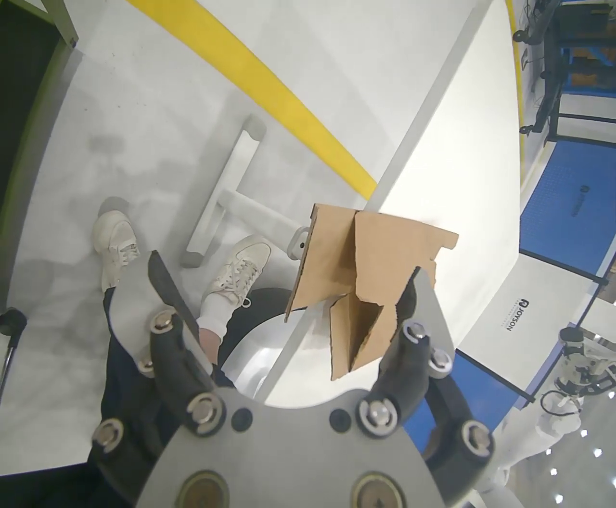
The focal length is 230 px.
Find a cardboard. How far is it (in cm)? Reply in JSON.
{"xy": [362, 258], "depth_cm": 17.6}
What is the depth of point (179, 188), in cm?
64.0
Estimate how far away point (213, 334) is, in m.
0.455
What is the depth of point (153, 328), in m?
0.081
